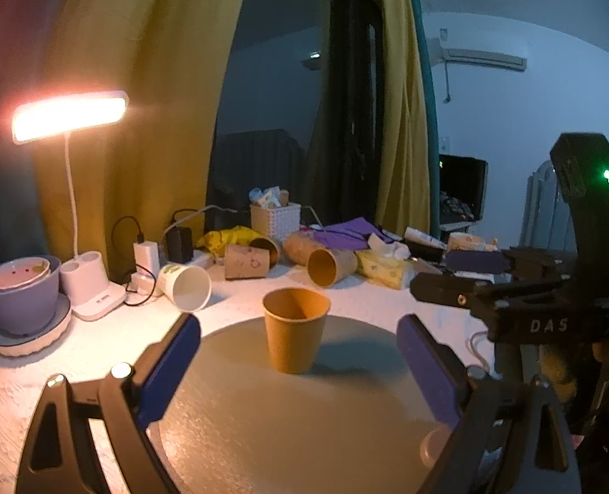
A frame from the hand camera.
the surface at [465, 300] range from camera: 0.124 m
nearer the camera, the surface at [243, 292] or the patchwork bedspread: not in frame
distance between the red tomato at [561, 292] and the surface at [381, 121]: red tomato not visible
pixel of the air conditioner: [485, 57]
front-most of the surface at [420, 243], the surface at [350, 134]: the surface at [420, 243]
